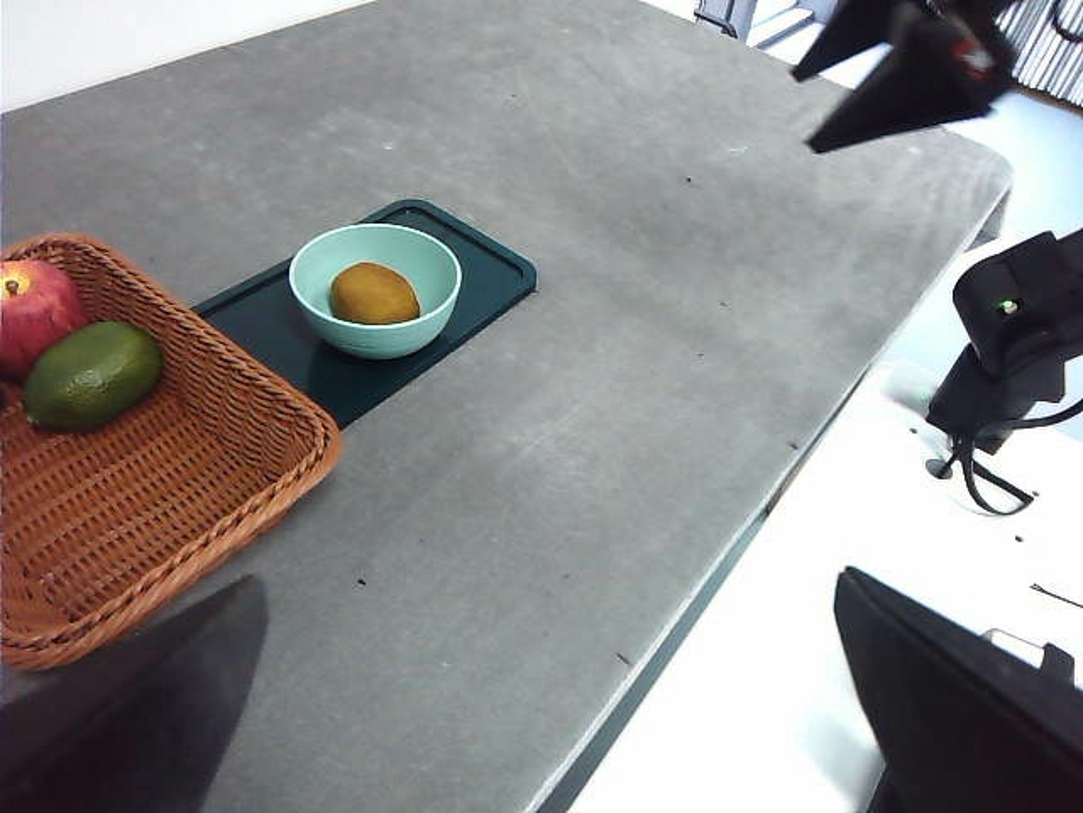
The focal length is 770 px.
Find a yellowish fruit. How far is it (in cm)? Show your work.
Position in the image: (374, 293)
Opposite edges: (330, 293), (415, 293)
Apparent size = 415 - 330 = 85 px
Actual size ≈ 6.1 cm
Depth = focal length × actual size / apparent size = 770 × 6.1 / 85 = 55.3 cm
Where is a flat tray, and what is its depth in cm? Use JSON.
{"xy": [483, 261], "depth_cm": 66.8}
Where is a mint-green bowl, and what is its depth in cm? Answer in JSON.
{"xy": [364, 339], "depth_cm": 53.7}
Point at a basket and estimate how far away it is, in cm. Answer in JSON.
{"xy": [154, 492], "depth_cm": 46.7}
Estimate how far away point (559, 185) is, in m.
0.767
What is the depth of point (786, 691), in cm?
43.5
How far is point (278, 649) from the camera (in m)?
0.419
